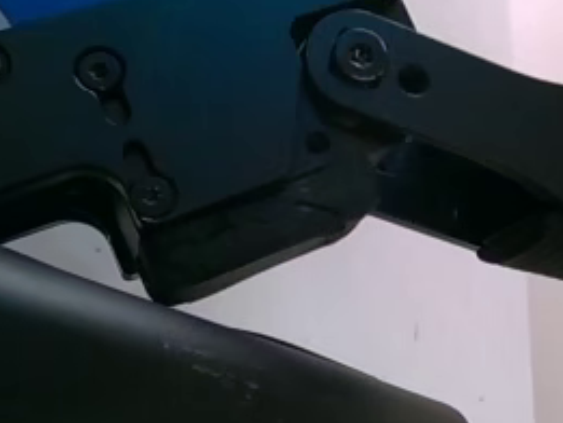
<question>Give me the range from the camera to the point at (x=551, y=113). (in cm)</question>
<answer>8.6 centimetres</answer>
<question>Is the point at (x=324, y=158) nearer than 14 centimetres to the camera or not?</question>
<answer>Yes</answer>
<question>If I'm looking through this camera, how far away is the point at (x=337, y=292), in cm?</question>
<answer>38.5 centimetres</answer>
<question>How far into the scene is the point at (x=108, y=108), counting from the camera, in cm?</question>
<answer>8.2 centimetres</answer>
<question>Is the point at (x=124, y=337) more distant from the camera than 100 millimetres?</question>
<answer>No</answer>
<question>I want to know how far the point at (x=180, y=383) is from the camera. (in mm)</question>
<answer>67 millimetres</answer>
